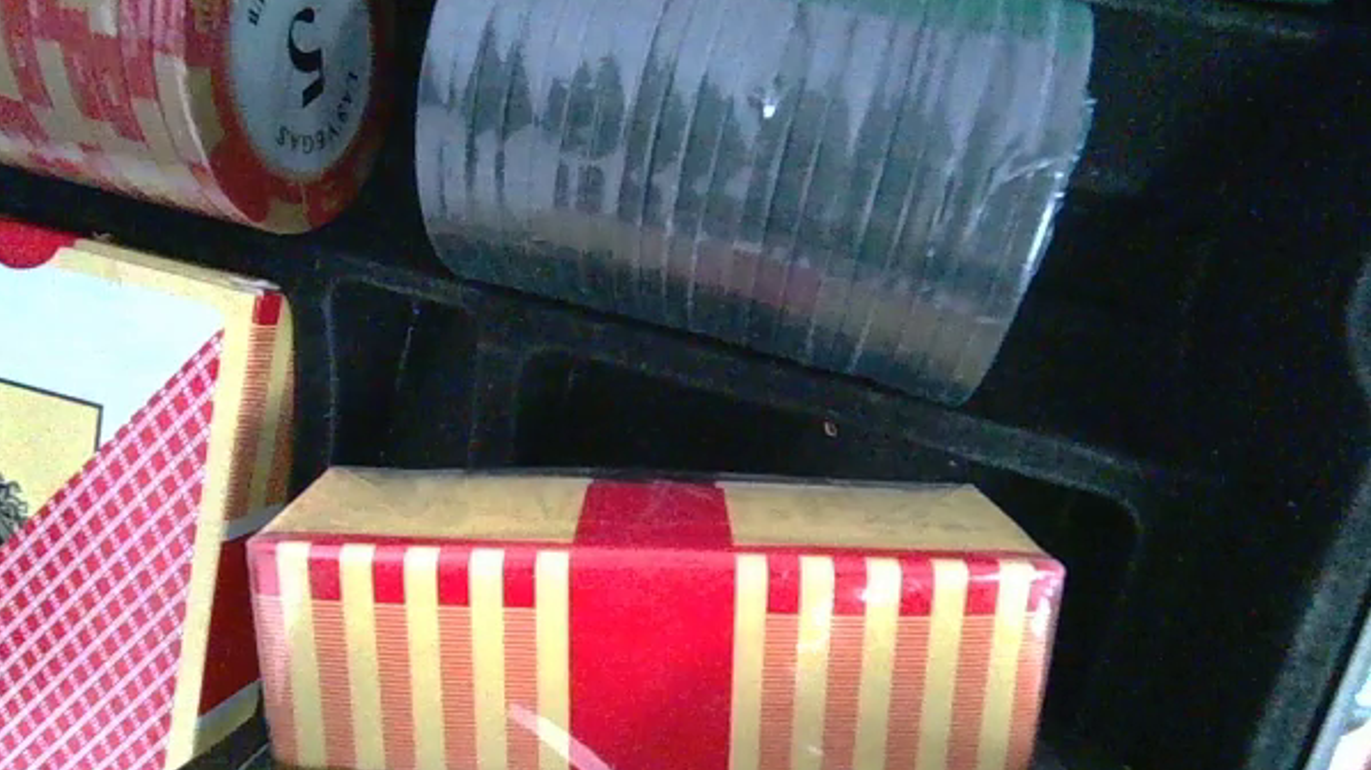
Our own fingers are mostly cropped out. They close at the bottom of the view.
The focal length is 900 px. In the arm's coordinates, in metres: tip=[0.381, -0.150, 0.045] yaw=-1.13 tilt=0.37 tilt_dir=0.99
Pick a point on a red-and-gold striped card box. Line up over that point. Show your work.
Red-and-gold striped card box: pixel (652, 743)
Where the gripper would land: (649, 751)
Offset right in the image ≈ 0.005 m
Offset up in the image ≈ 0.012 m
Image right, in the arm's axes = (cos(yaw), sin(yaw)) = (cos(-1.13), sin(-1.13)) = (0.427, -0.904)
Image up, in the arm's axes = (-sin(yaw), cos(yaw)) = (0.904, 0.427)
Move = offset right × image right + offset up × image up = 0.005 × (0.427, -0.904) + 0.012 × (0.904, 0.427) = (0.013, 0.001) m
Target = tip + move = (0.381, -0.150) + (0.013, 0.001) = (0.394, -0.149) m
Distance to move = √(0.013² + 0.001²) = 0.013 m
Already lined up (within 0.02 m)? 0.013 < 0.02, so yes
